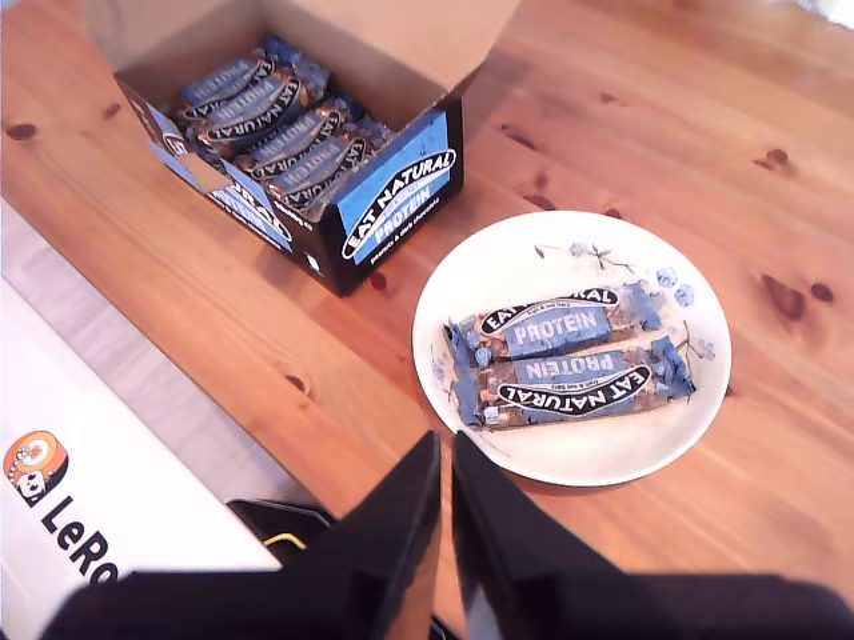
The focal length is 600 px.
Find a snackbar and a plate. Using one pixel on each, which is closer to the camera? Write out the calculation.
Snackbar: pixel (635, 379), depth ≈ 36.3 cm
Plate: pixel (535, 256), depth ≈ 43.5 cm
Comparison: 36.3 < 43.5
Closer to the camera: snackbar
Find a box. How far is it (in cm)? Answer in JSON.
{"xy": [404, 56], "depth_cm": 43.8}
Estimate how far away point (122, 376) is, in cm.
125.8
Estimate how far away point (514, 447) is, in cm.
36.3
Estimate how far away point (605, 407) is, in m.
0.363
